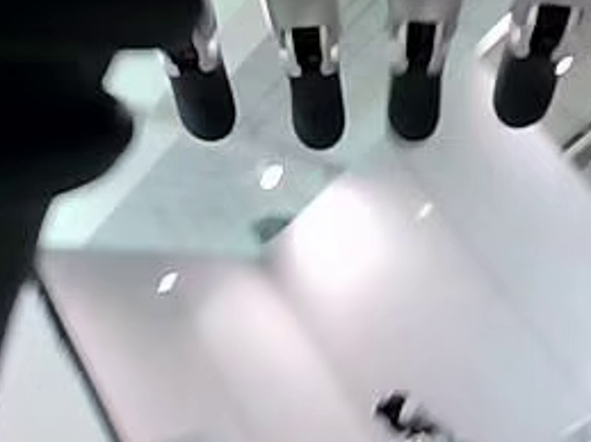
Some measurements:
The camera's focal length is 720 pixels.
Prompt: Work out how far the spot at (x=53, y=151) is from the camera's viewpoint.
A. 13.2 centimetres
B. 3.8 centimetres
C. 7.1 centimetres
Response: C. 7.1 centimetres

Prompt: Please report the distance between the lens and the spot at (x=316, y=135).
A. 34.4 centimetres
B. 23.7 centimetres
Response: B. 23.7 centimetres

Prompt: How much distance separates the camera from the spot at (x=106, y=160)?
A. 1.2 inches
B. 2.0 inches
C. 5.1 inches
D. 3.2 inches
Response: D. 3.2 inches

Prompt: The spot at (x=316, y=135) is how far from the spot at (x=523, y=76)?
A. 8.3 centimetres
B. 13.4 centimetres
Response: A. 8.3 centimetres

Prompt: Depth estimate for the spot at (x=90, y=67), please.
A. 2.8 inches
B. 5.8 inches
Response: A. 2.8 inches

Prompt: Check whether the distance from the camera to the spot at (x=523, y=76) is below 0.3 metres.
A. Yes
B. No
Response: A. Yes

